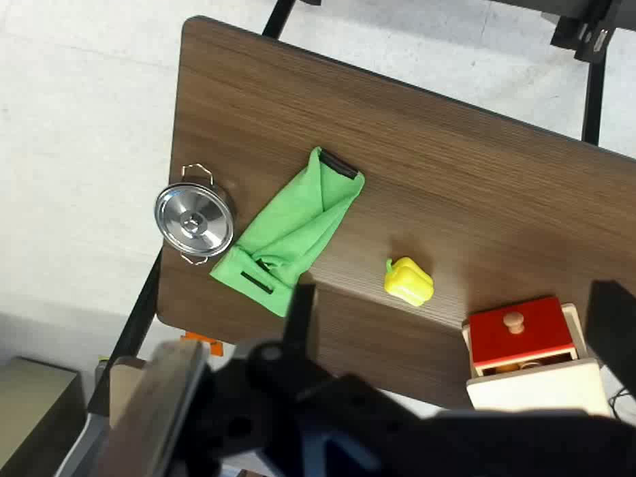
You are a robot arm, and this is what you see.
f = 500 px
[request] How far does the brown table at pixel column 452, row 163 lie from the point of view of this shot, in cm?
[reply] 56.6 centimetres
[request] the yellow toy pepper how wide
Give it in cm.
[reply] 6.7 centimetres
[request] Judging by the image, how wide do you think the lidded metal pot is, in cm?
[reply] 10.0 centimetres
[request] Work out how far the green towel at pixel column 289, row 225 is from the red drawer at pixel column 520, row 330. Give it in cm.
[reply] 31.7 centimetres
